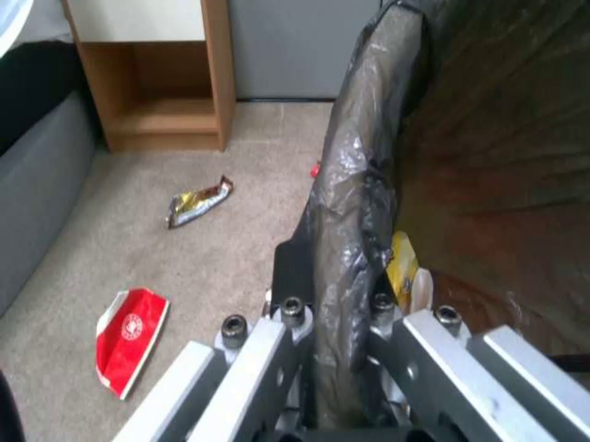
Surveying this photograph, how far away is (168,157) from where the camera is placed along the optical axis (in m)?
0.98

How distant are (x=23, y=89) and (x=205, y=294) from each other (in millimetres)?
556

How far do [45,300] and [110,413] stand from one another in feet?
0.94

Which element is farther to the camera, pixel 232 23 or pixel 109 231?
pixel 232 23

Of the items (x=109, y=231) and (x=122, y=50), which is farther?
(x=122, y=50)

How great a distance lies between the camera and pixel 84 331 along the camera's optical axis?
23.29 inches

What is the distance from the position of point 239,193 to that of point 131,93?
0.58m

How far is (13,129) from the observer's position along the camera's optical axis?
0.67 m

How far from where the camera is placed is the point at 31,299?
2.080ft

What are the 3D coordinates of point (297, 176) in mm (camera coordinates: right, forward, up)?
(8, 924, 109)

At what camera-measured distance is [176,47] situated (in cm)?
114.3

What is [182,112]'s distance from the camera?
1052 millimetres

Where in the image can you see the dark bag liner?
[350, 233]

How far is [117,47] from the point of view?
39.77 inches

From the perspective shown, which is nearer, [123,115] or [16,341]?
[16,341]

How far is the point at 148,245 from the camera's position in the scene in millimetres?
737

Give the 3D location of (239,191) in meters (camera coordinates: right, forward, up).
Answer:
(-0.161, 0.875, 0.071)

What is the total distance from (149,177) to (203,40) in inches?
13.59
